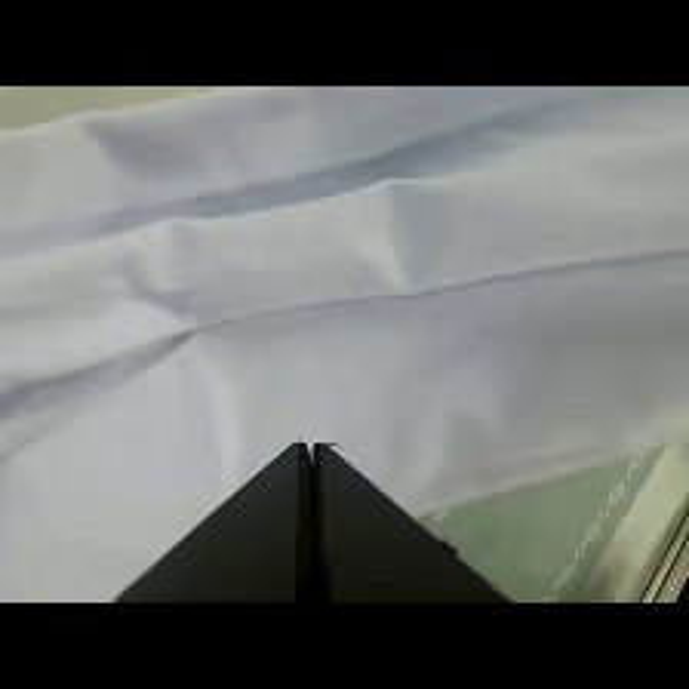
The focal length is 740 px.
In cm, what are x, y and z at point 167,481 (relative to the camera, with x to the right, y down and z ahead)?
(-5.9, 4.8, 28.2)

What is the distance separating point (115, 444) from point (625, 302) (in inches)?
13.10

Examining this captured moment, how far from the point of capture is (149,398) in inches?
11.02

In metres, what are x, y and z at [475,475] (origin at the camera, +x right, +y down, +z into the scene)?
(0.082, 0.064, 0.395)

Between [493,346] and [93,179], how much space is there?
23.1cm

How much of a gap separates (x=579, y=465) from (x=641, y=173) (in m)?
0.184

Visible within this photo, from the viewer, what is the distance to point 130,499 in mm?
273

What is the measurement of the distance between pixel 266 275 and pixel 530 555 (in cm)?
23.0

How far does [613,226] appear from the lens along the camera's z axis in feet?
1.487

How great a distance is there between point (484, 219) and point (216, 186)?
0.167 metres

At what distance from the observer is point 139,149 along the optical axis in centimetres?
28.1

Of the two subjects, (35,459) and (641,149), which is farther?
(641,149)

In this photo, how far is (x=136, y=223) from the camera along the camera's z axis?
28.0 cm

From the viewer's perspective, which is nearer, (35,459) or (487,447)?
(35,459)

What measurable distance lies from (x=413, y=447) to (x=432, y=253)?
10.0 cm

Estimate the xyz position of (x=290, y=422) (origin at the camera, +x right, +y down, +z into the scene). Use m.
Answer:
(-0.013, 0.029, 0.320)

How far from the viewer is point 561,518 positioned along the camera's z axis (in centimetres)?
43.8

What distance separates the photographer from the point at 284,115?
32.8 cm

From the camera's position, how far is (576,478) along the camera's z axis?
44.7cm

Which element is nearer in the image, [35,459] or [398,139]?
[35,459]

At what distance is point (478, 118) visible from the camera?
40.6 centimetres
